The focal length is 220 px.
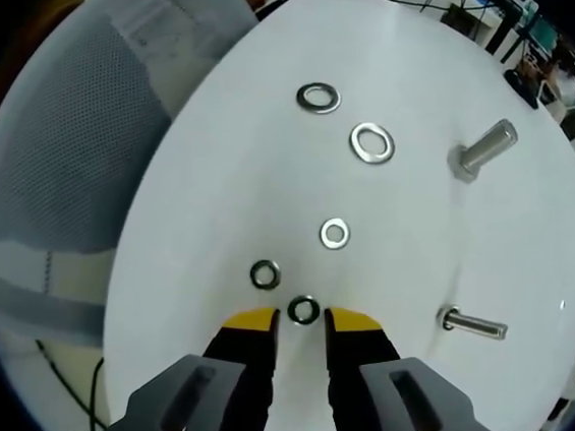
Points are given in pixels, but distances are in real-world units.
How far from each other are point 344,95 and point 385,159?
0.07 m

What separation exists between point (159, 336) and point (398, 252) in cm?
17.9

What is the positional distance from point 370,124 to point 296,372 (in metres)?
0.18

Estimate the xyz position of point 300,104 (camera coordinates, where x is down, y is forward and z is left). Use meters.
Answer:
(-0.088, 0.154, -0.010)

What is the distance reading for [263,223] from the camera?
135mm

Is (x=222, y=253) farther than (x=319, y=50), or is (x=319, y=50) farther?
(x=319, y=50)

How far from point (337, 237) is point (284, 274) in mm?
40

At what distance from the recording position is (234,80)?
16.7 centimetres

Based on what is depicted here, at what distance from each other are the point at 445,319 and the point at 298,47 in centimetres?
27.7

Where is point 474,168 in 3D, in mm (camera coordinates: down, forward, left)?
(-37, 119, -146)

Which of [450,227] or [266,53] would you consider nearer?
[450,227]

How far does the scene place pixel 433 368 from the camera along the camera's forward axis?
0.337 feet

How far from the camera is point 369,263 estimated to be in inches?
4.93

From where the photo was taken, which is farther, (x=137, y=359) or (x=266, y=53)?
(x=266, y=53)

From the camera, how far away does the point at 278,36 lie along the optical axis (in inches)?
7.24

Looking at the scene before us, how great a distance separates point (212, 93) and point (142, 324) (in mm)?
203

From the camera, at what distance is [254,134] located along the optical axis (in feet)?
0.49

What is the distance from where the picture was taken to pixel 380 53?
6.76 inches

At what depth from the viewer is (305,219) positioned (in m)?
0.13

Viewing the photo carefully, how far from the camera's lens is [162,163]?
151 millimetres

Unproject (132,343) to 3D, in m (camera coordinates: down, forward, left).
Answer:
(0.103, 0.118, 0.127)
